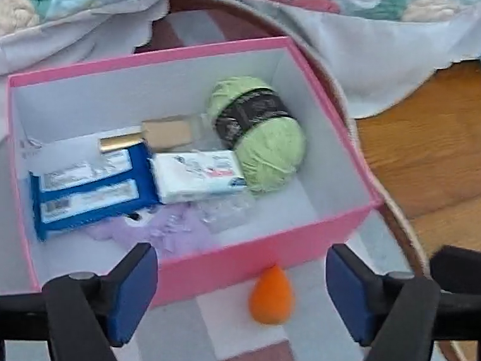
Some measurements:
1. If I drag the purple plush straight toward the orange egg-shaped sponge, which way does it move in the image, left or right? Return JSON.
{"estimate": "right"}
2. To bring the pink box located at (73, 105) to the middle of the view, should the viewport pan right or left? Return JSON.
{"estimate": "left"}
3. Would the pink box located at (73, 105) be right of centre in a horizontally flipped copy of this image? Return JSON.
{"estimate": "yes"}
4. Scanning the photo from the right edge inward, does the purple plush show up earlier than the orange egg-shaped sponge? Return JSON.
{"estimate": "no"}
